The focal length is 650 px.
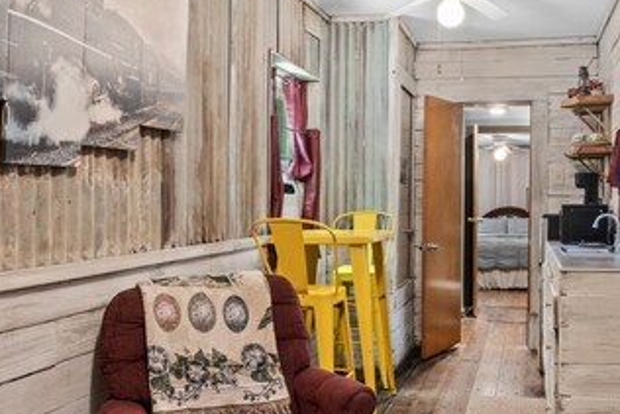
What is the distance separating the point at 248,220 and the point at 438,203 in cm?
213

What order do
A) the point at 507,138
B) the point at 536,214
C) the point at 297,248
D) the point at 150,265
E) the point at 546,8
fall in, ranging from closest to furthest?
the point at 150,265
the point at 297,248
the point at 546,8
the point at 536,214
the point at 507,138

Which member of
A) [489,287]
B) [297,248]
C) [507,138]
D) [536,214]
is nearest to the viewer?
[297,248]

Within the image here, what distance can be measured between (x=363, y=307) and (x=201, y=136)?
138 cm

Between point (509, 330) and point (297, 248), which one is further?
point (509, 330)

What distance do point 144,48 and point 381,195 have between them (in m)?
2.61

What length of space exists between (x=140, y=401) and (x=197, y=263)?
846 millimetres

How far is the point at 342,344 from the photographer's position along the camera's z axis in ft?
14.2

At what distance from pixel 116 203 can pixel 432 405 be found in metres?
2.40

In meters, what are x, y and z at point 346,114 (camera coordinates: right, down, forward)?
(0.29, -0.71, 5.00)

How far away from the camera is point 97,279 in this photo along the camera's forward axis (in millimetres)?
2525

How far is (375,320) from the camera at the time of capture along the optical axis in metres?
4.22

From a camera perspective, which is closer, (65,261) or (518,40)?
(65,261)

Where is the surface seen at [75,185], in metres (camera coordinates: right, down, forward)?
(-0.78, -0.08, 2.42)

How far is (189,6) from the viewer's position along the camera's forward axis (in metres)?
3.03

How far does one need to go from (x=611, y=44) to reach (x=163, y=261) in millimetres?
3366

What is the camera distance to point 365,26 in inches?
196

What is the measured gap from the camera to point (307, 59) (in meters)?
4.65

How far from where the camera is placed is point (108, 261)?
257cm

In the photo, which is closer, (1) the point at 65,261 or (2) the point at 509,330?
(1) the point at 65,261

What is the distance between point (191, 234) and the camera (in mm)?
3153

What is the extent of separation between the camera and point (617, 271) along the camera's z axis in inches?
95.9

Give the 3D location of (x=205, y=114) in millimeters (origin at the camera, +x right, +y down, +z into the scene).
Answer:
(-477, -441, 3222)
